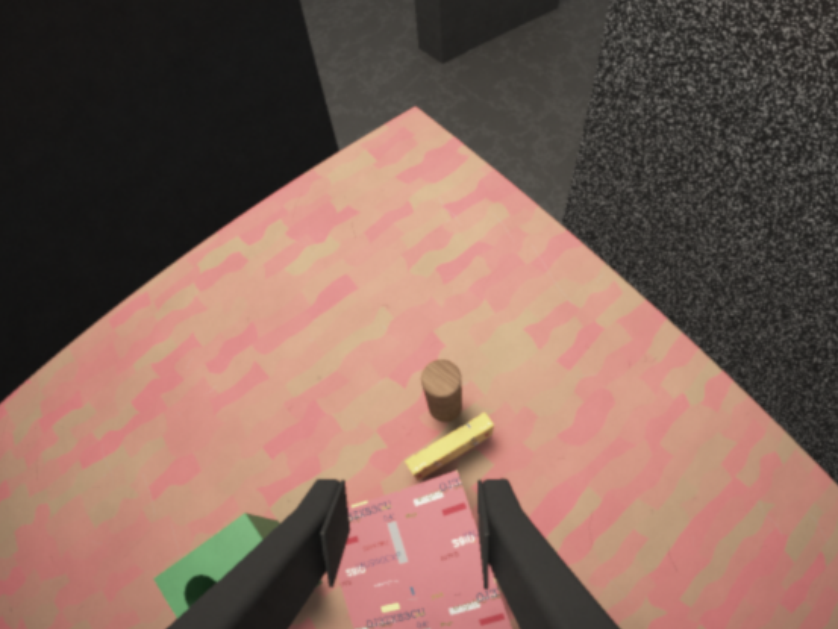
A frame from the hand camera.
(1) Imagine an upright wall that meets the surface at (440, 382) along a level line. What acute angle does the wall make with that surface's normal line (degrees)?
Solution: 0
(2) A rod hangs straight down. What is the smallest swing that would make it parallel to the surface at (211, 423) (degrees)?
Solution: 90
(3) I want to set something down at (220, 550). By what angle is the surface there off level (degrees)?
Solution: 0
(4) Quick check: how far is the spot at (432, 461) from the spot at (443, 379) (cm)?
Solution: 5.5
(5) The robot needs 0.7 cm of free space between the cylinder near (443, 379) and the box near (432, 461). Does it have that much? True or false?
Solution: True
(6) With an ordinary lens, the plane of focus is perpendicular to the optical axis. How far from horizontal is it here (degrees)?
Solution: 26
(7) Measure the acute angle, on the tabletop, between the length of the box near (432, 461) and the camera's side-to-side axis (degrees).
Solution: 30
